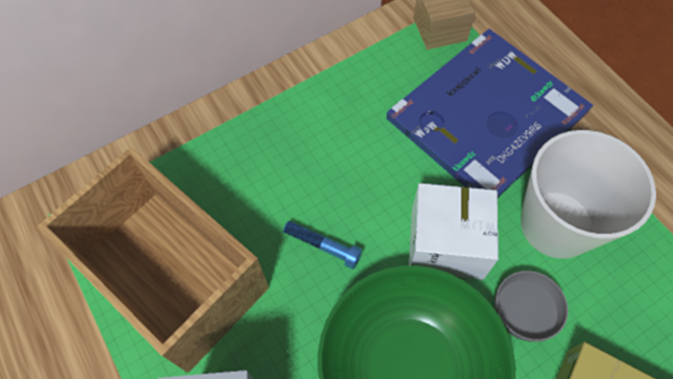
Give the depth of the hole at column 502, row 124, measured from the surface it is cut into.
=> 0.3 cm
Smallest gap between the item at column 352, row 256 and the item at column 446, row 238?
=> 3.9 cm
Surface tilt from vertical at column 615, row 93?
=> 90 degrees
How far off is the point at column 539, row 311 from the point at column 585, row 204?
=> 10.4 cm
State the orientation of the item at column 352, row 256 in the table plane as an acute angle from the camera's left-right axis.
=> 26 degrees
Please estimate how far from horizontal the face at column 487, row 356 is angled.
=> 50 degrees
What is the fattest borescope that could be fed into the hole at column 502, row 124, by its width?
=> 2.8 cm
